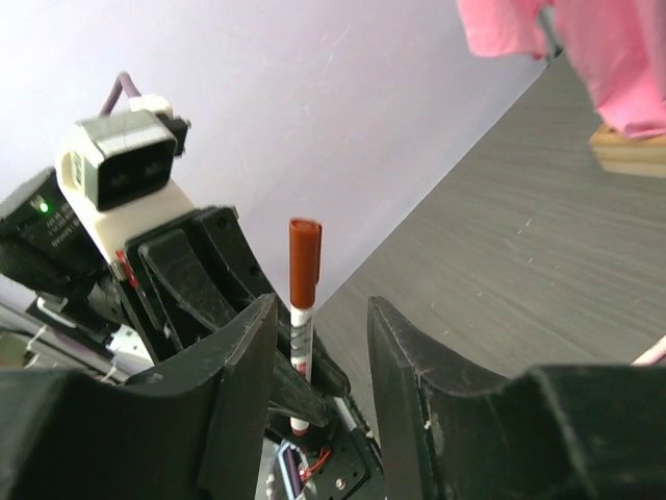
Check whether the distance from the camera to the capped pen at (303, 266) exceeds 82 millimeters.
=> yep
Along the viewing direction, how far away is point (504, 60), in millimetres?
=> 778
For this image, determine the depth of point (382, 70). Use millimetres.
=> 717
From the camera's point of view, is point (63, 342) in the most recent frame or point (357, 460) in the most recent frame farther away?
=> point (63, 342) in the most recent frame
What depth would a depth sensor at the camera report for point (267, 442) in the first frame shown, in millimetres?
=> 622
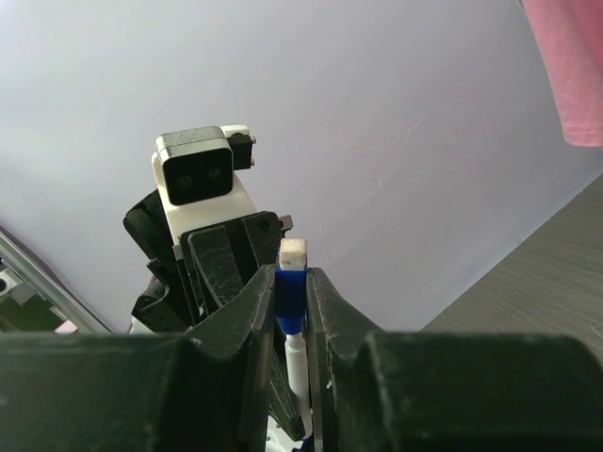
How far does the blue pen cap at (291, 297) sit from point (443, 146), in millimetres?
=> 676
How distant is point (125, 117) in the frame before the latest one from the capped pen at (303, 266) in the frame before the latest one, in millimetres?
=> 116
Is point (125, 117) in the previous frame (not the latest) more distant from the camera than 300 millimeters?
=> nope
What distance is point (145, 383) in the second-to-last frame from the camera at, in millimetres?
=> 69
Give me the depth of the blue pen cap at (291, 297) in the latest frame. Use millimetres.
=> 135
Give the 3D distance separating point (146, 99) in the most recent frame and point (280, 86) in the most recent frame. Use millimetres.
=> 237
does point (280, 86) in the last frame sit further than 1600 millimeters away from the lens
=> nope
